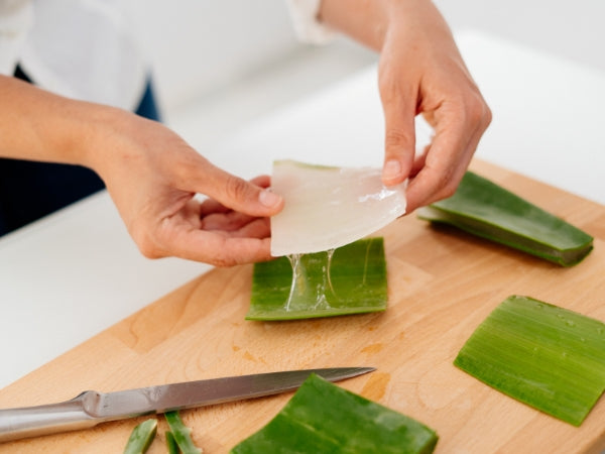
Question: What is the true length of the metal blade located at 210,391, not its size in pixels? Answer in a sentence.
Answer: The longest side of the metal blade located at 210,391 is approximately 15.4 centimeters.

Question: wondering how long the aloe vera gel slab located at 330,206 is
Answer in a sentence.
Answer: The estimated length of the aloe vera gel slab located at 330,206 is 7.9 centimeters.

